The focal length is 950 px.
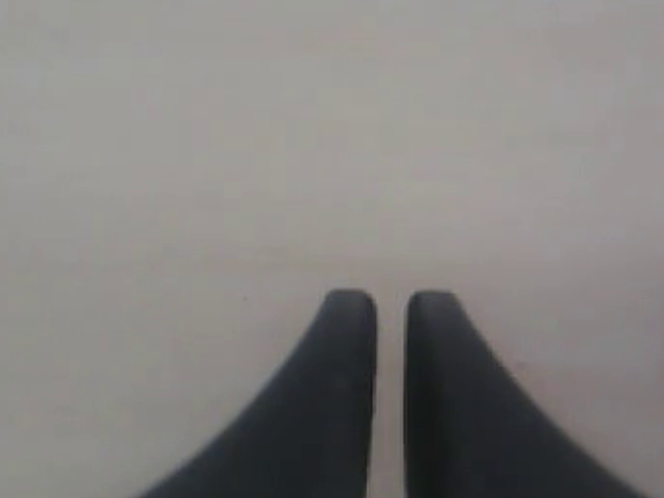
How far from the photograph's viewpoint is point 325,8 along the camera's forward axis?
656 millimetres

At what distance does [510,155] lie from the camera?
0.494m

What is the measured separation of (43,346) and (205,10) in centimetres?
33.1

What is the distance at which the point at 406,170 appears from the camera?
0.488m

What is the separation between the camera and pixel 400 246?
43.8cm

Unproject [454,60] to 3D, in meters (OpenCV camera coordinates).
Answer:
(0.076, -0.118, 0.583)

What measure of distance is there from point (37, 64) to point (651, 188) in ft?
1.244

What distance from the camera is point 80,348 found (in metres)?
0.399

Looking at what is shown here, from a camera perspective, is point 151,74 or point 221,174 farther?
point 151,74

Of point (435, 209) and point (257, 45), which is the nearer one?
point (435, 209)

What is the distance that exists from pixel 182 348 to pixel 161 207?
3.97 inches

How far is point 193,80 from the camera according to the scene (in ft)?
1.893

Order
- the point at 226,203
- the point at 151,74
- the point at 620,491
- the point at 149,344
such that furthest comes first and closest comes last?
the point at 151,74, the point at 226,203, the point at 149,344, the point at 620,491

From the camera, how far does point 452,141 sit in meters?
0.508

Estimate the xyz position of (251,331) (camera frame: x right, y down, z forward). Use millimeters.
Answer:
(-33, 33, 401)

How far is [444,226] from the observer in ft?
1.470

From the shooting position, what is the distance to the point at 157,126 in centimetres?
53.5

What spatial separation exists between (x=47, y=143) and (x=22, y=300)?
5.10 inches

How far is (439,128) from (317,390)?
44.0cm

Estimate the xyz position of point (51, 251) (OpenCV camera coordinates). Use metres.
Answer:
(-0.128, 0.000, 0.450)

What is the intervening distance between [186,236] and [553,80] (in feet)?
0.802

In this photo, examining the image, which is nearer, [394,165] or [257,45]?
[394,165]

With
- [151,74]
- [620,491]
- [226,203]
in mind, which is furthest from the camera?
[151,74]
